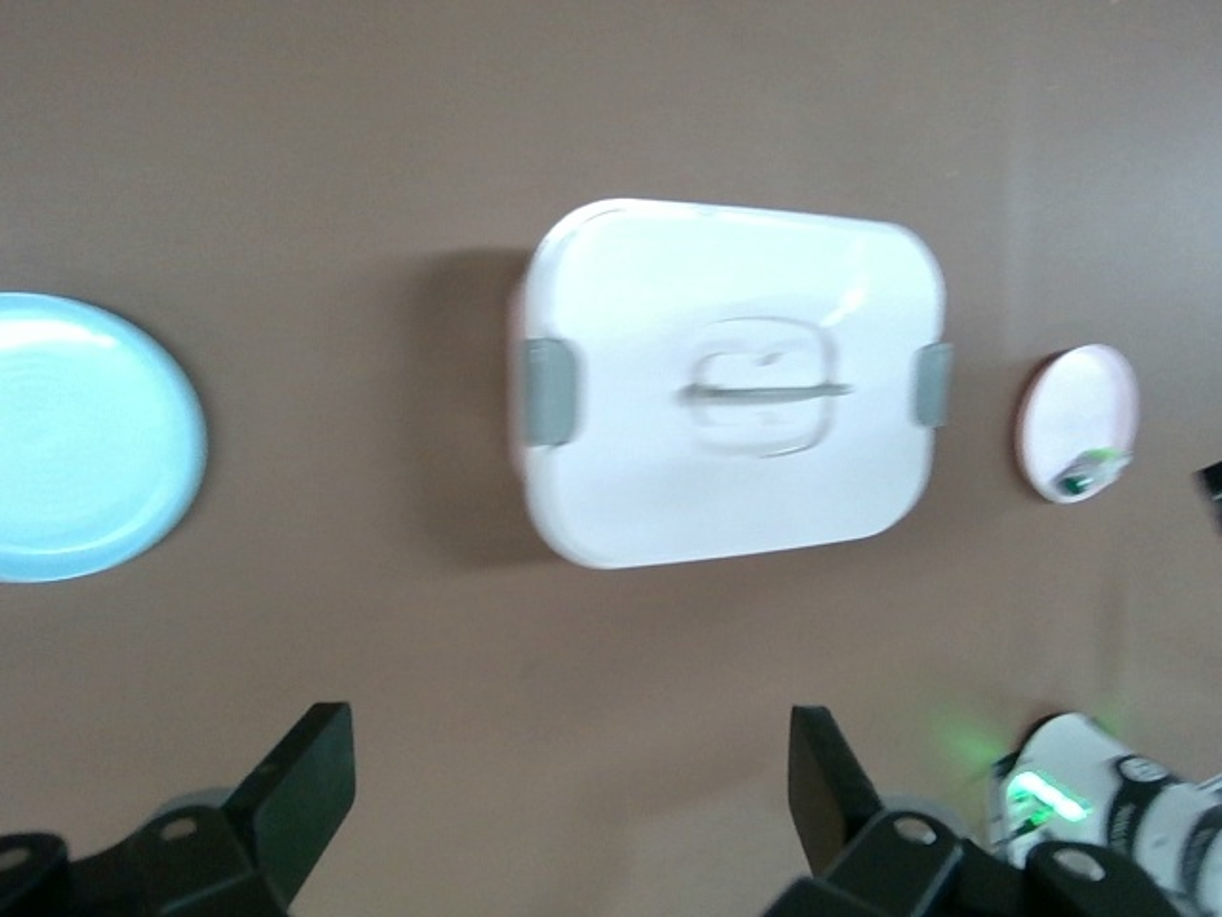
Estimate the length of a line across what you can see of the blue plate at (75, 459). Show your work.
Real size ≈ 17.1 cm
Opposite edges: (103, 312), (103, 570)
Apparent size = 570 - 312 = 258 px
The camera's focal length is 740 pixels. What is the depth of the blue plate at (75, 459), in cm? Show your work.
Depth = focal length * real size / apparent size = 740 * 17.1 / 258 = 49.0 cm
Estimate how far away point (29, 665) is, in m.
0.500
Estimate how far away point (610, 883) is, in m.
0.720
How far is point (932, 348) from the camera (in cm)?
56.2
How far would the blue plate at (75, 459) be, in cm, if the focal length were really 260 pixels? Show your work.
Depth = focal length * real size / apparent size = 260 * 17.1 / 258 = 17.2 cm
